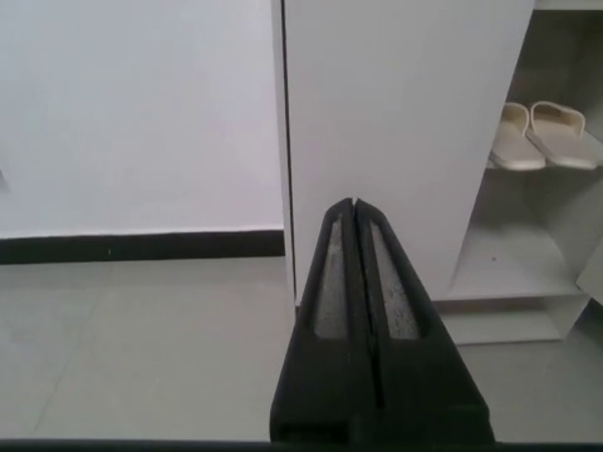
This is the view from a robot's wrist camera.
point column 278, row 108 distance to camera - 40.7 cm
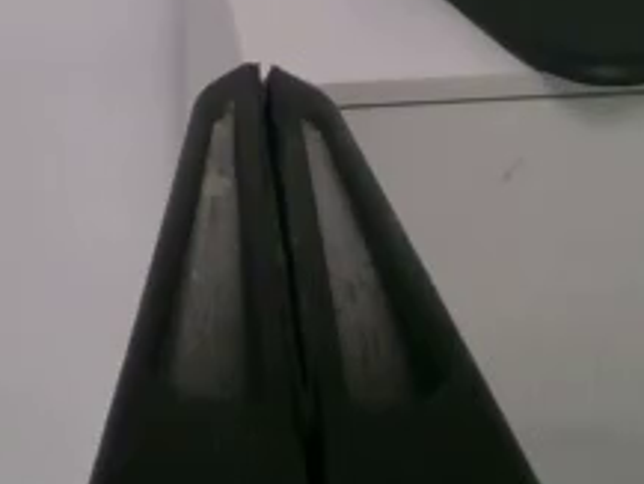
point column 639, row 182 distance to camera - 34.3 cm
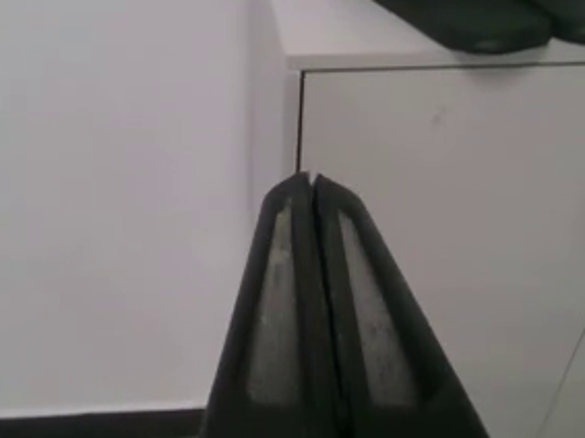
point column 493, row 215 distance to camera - 44.1 cm
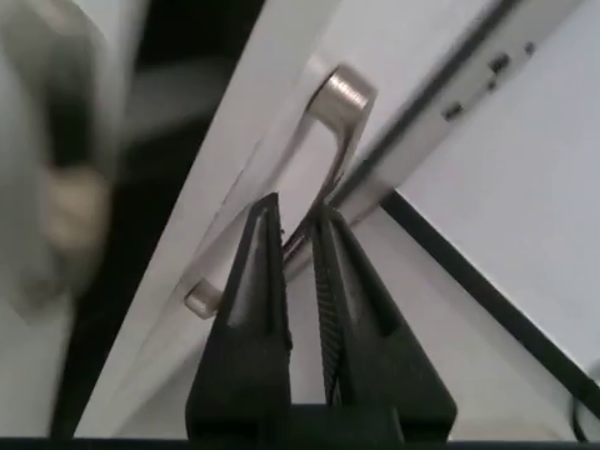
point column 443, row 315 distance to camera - 27.4 cm
